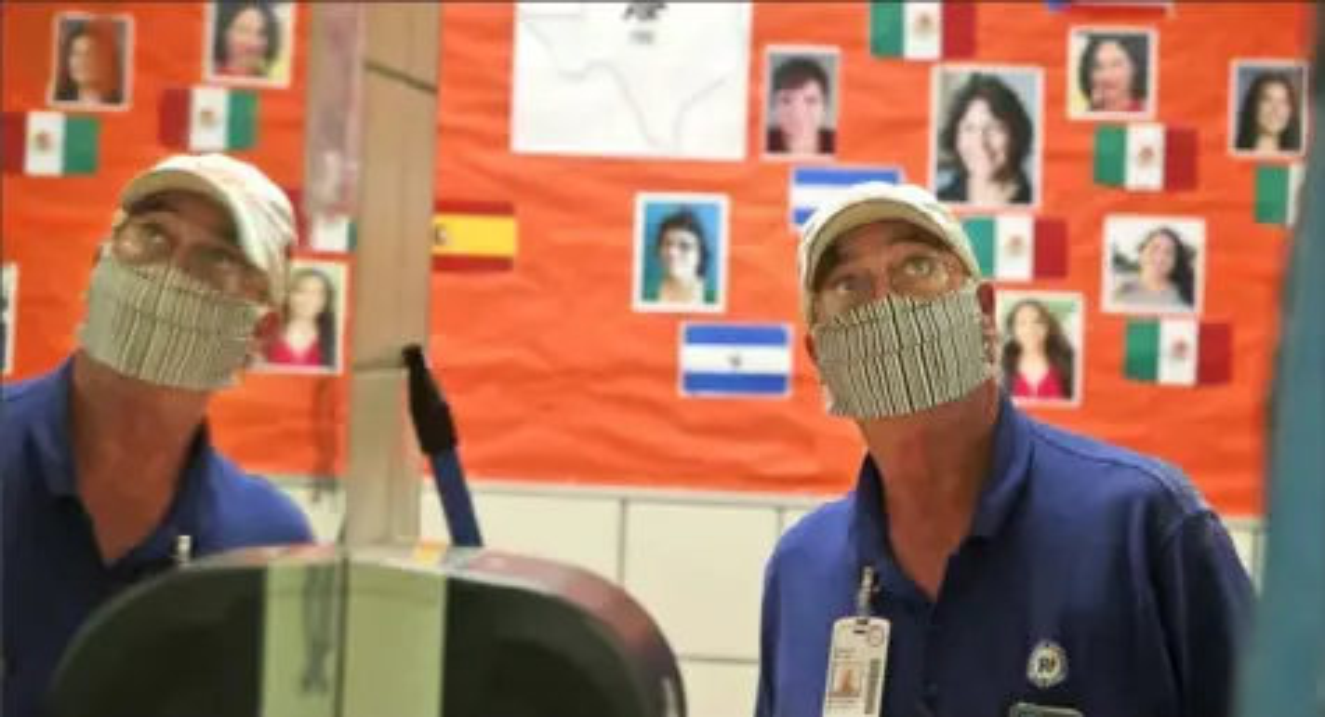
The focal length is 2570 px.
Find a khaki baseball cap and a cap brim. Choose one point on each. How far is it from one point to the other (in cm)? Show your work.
Khaki baseball cap: pixel (868, 213), depth ≈ 242.2 cm
Cap brim: pixel (863, 219), depth ≈ 242.0 cm
Difference across the image ≈ 0.8 cm
Depth difference = 242.2 - 242.0 = 0.2 cm
Distance = √(difference across the image² + depth difference²) = √(0.8² + 0.2²) = 0.8 cm
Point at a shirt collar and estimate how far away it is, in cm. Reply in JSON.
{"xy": [988, 495], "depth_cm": 238.9}
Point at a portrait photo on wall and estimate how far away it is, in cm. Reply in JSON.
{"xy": [986, 135], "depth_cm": 351.6}
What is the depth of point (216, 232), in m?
1.855
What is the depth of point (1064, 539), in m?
2.366
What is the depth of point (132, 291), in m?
1.835
